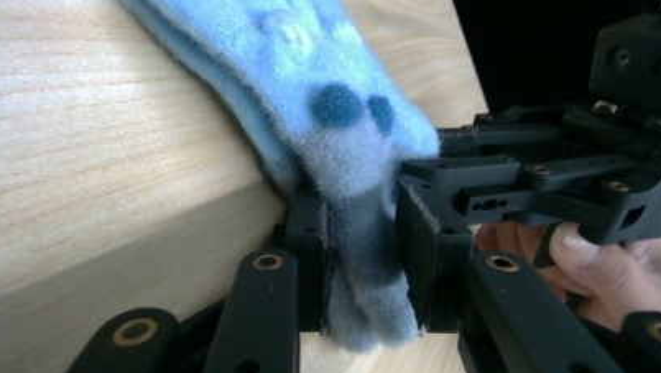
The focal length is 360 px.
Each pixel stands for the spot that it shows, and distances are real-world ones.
the spot at pixel column 51, row 92–the spot at pixel column 104, row 163 distance	15 mm.
camera distance the spot at pixel column 240, row 245 minus the spot at pixel column 291, row 316	36 mm.
closer to viewer the spot at pixel column 645, row 258 vs the spot at pixel column 51, row 92	The spot at pixel column 51, row 92.
the spot at pixel column 155, row 193 depth estimate	76 mm.
